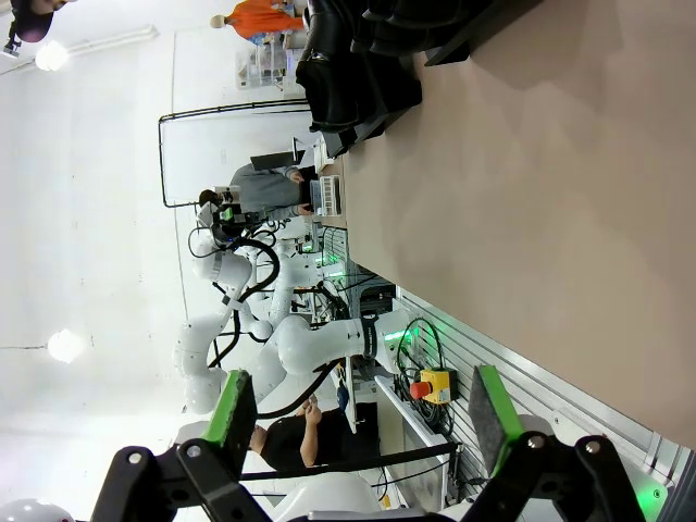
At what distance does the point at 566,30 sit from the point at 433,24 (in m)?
0.117

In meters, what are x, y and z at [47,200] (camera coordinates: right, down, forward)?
(-3.826, -0.867, 3.899)

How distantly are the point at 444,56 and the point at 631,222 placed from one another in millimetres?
266

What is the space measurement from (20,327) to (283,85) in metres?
4.796

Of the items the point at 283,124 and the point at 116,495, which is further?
the point at 283,124

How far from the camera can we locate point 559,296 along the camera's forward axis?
1.069 ft

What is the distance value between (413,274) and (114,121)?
4988 mm

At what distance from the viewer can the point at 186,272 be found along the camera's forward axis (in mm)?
4495

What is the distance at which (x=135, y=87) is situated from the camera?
13.799 ft

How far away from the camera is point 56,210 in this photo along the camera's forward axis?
394.9 cm

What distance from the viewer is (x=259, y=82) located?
469.8 cm

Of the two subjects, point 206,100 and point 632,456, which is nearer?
point 632,456

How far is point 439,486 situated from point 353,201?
0.846 metres

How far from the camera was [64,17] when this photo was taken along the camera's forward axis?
3.366 m

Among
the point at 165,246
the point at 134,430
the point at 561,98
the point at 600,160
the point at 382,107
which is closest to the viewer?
the point at 600,160

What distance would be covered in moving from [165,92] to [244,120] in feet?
3.811

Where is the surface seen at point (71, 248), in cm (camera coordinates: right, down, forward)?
(-345.7, -25.6, 404.4)

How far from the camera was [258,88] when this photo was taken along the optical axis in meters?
4.748

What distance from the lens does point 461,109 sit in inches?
18.29

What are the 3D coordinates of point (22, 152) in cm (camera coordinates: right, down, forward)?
(-429.5, -152.7, 371.8)

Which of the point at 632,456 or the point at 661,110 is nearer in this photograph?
the point at 661,110

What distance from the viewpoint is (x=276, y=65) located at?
477.1 cm

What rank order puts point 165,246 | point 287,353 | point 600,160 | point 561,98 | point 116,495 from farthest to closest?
point 165,246
point 287,353
point 561,98
point 600,160
point 116,495
